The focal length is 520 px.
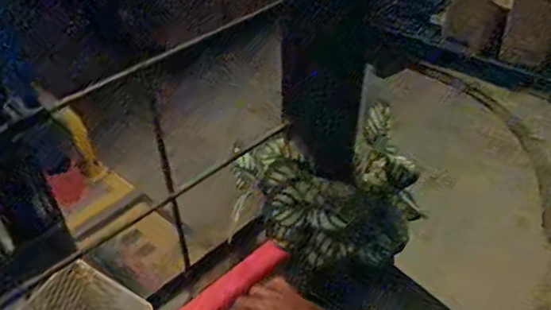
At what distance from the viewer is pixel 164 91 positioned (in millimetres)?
693

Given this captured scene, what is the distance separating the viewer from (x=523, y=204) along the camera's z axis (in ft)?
2.154

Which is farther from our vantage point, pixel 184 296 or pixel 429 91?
pixel 184 296

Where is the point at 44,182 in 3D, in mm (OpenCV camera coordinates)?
(-269, 32, 598)

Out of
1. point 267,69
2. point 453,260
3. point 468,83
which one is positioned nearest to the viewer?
point 468,83

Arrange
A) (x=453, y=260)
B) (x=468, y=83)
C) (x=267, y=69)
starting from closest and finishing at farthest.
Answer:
(x=468, y=83) < (x=267, y=69) < (x=453, y=260)

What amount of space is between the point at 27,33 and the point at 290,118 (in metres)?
0.326

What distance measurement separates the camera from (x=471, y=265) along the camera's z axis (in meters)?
0.703

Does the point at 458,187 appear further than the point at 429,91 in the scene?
Yes

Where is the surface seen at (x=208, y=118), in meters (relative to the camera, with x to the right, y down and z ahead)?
(-0.093, -0.050, 0.713)

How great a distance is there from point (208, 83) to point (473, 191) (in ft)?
1.210

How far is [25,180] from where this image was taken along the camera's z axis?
58.8cm

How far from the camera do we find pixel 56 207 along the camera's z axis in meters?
0.598

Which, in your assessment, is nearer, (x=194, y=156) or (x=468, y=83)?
(x=468, y=83)

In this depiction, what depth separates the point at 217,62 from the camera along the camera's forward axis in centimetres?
64.2

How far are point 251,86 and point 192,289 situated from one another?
0.280 m

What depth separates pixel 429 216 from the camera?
0.676m

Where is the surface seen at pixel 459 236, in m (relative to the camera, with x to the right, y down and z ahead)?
(0.246, 0.109, 0.689)

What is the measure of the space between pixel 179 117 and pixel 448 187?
1.215 ft

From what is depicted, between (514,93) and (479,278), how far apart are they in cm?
28.5

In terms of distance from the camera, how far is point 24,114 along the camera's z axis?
1.945 feet

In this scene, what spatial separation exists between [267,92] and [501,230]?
35.6cm

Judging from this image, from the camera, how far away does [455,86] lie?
0.558 metres
